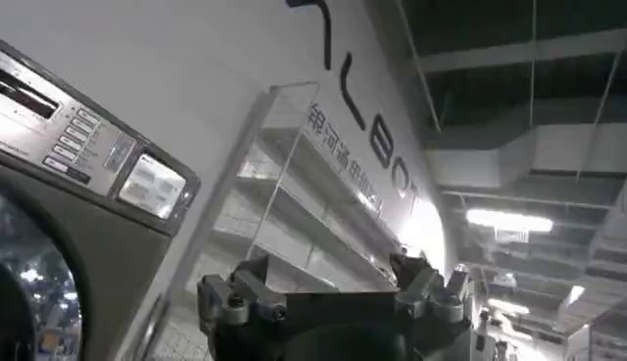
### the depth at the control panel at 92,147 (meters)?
Its depth is about 0.505 m.

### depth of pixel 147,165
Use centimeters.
That's 59.4 cm.

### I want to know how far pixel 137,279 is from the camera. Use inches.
Roughly 24.0 in.

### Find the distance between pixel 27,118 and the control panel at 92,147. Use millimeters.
Best guess: 88 mm.

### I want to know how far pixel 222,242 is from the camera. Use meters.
Pixel 222,242 sits about 1.813 m away.

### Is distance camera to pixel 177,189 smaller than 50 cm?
No

